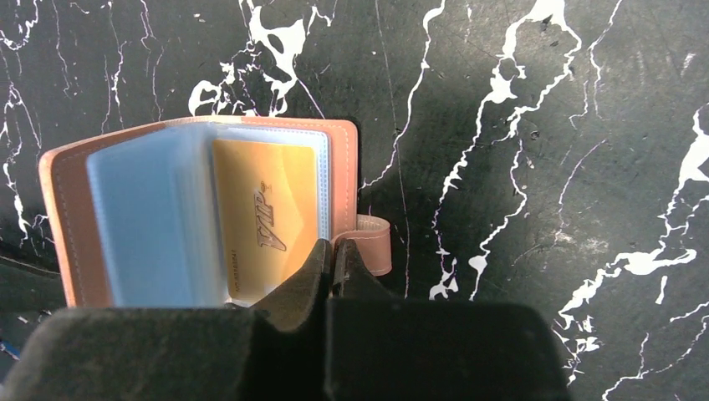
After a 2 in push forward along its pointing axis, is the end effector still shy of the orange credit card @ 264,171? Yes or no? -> No.
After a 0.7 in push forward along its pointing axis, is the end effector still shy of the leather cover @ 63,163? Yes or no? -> No.
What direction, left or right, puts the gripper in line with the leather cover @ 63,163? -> left
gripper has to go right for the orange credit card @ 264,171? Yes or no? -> No.
